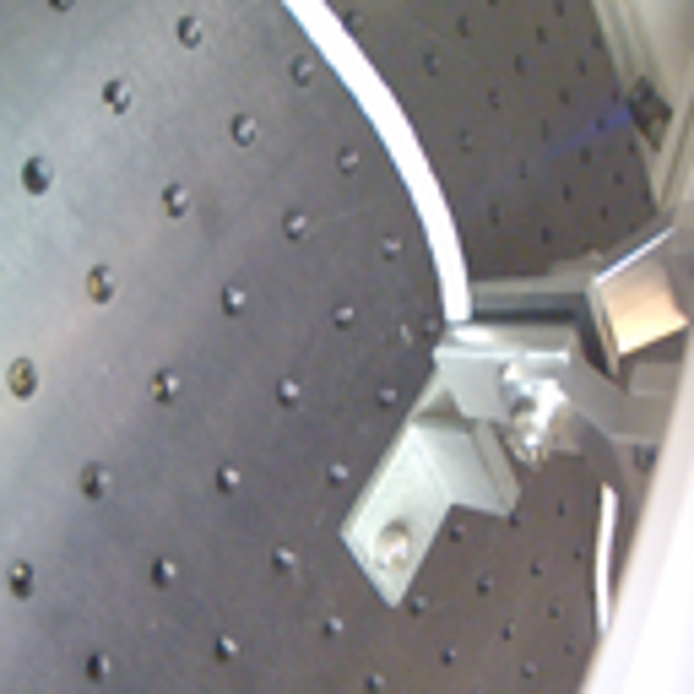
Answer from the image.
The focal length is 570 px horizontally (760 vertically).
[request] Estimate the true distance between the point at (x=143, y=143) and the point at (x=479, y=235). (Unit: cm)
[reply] 12.4 cm
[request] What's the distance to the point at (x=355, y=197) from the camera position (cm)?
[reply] 17.1 cm
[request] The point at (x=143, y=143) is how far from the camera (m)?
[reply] 0.132 m
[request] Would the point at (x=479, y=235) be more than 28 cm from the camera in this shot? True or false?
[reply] false
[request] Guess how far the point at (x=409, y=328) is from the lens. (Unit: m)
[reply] 0.183 m
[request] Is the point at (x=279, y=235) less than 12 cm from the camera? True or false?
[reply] false
